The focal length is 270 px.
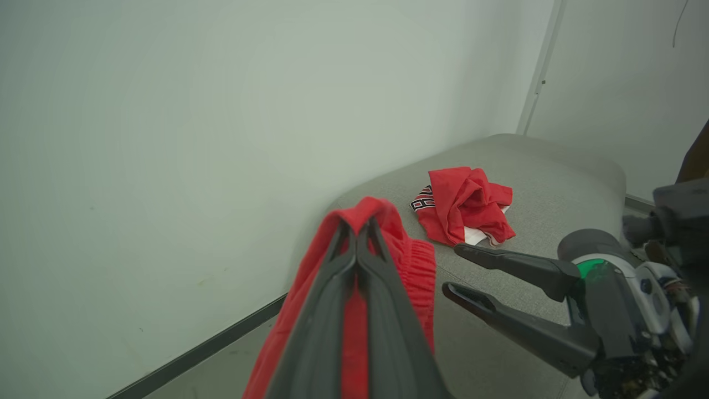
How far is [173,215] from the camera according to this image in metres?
0.448

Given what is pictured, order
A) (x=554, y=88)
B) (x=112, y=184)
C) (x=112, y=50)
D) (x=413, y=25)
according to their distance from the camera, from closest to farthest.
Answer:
(x=112, y=50), (x=112, y=184), (x=413, y=25), (x=554, y=88)

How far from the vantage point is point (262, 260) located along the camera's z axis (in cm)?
62.6

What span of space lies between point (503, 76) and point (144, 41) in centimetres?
126.8

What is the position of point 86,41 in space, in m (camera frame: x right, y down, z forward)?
(-0.322, -0.204, 0.298)

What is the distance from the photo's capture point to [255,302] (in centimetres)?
66.3

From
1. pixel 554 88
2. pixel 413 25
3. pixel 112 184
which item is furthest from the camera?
pixel 554 88

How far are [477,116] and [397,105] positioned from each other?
0.567 m

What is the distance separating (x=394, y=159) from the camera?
843 millimetres

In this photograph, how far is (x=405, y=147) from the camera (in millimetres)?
850

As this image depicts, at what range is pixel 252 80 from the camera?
45.6 cm

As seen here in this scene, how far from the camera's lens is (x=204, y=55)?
0.392m

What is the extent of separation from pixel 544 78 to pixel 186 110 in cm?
137.4

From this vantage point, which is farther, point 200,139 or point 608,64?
point 608,64

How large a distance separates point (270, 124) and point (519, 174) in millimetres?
689

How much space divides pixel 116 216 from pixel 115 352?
267 millimetres

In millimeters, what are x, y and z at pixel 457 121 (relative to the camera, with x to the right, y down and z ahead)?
(394, -346, 1033)

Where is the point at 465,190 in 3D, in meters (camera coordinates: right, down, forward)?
(0.186, -0.035, 0.457)

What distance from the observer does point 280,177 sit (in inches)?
22.50

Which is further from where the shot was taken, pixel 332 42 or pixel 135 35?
pixel 332 42

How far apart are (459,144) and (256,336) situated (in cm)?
100.8

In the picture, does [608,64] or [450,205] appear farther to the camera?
[608,64]

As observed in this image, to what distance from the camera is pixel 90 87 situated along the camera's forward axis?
317 millimetres
